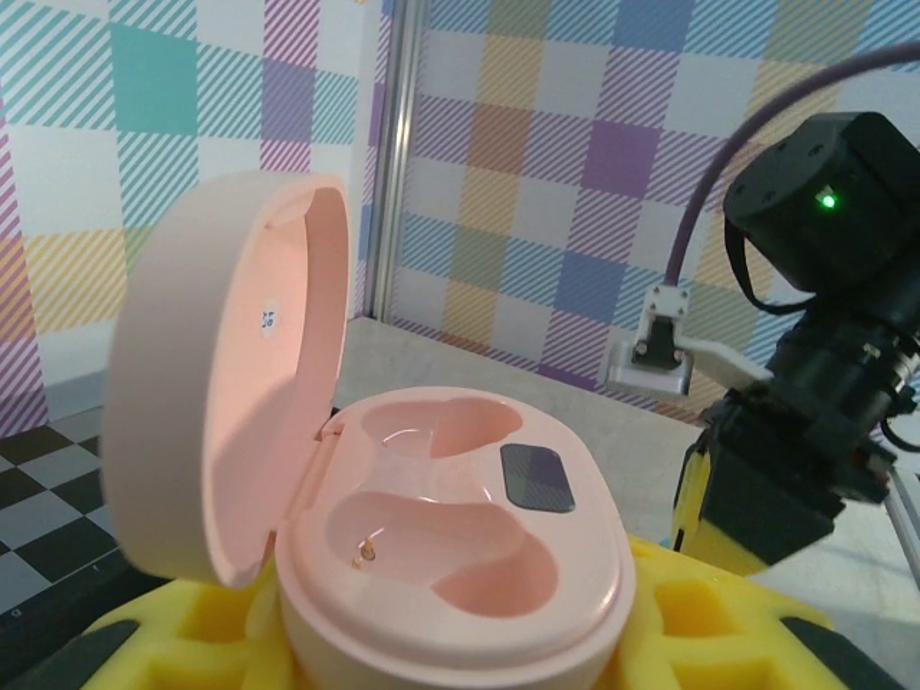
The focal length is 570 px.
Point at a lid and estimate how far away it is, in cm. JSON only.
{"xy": [203, 352], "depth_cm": 4.7}
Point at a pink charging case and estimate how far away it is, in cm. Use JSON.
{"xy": [439, 525], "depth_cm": 6.6}
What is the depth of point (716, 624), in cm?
6.5
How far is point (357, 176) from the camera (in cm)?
83.9
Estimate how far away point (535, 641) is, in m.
0.050
